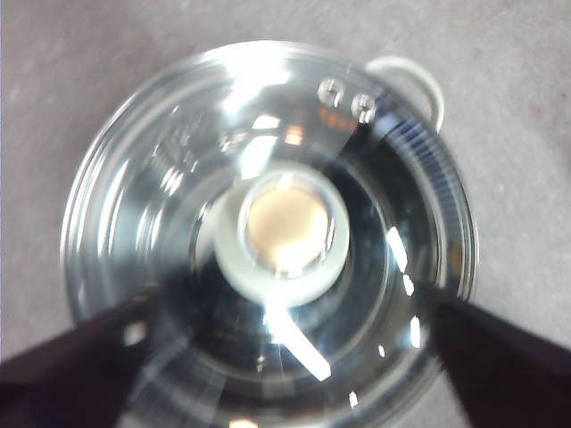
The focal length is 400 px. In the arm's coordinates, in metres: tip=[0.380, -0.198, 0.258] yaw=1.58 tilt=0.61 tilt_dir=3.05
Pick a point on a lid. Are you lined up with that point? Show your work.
Lid: at (161, 178)
Going straight down, the gripper lands at: (282, 303)
Offset right in the image ≈ -0.082 m
Offset up in the image ≈ 0.089 m
Image right, in the arm's axes = (cos(yaw), sin(yaw)) = (cos(1.58), sin(1.58)) = (-0.009, 1.000)
Image up, in the arm's axes = (-sin(yaw), cos(yaw)) = (-1.000, -0.009)
Move = offset right × image right + offset up × image up = -0.082 × (-0.009, 1.000) + 0.089 × (-1.000, -0.009) = (-0.088, -0.083) m
New position = tip + move = (0.380, -0.198) + (-0.088, -0.083) = (0.292, -0.281) m
Length of the move = √((-0.088)² + (-0.083)²) = 0.121 m
Lined up (within 0.02 m)? 0.121 ≥ 0.02, so no
